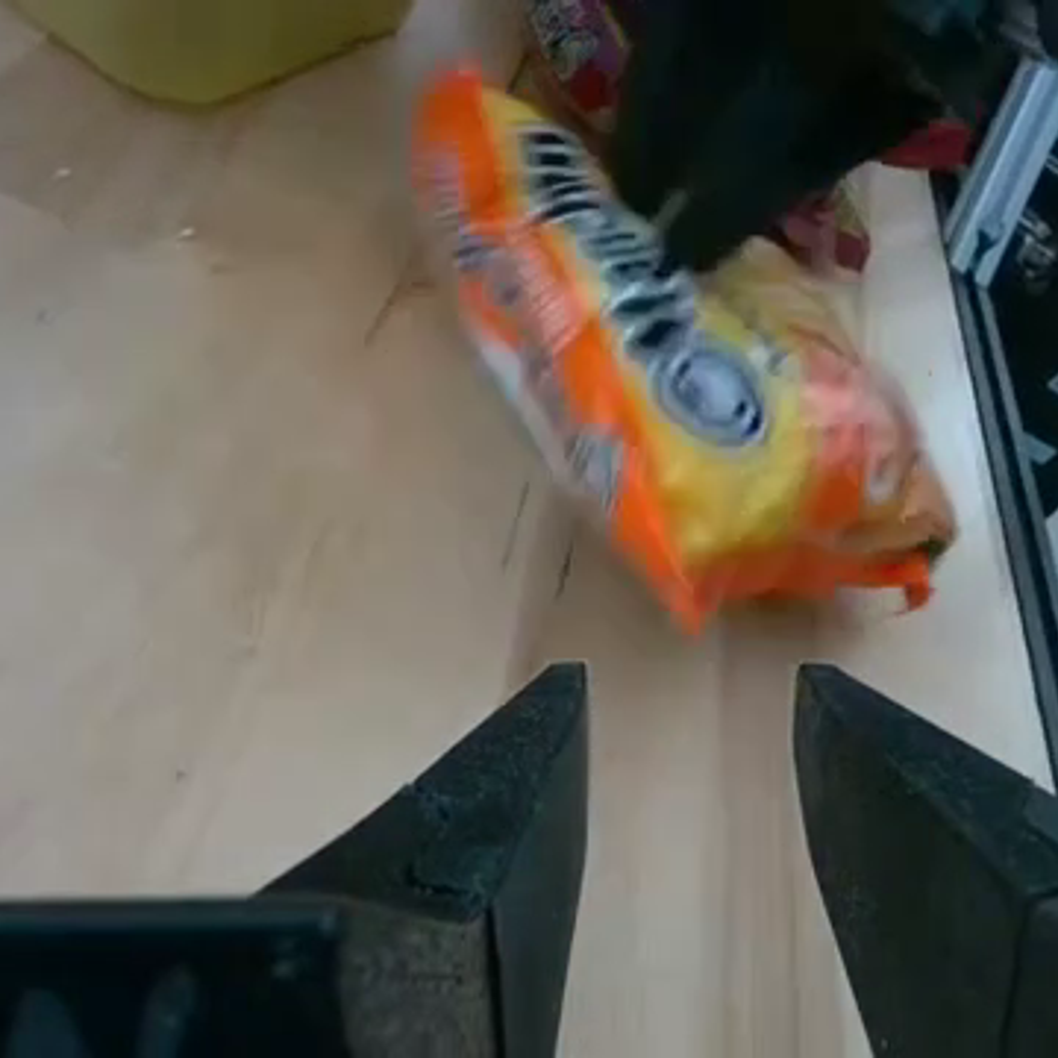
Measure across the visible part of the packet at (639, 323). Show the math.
Physical size: about 14.3 cm
Edges: (442, 77), (848, 584)
Size in pixels = sqrt((848 - 442)^2 + (584 - 77)^2) = 650 px
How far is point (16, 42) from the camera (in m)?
0.199
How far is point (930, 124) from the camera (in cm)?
21.0
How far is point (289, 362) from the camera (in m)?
0.186
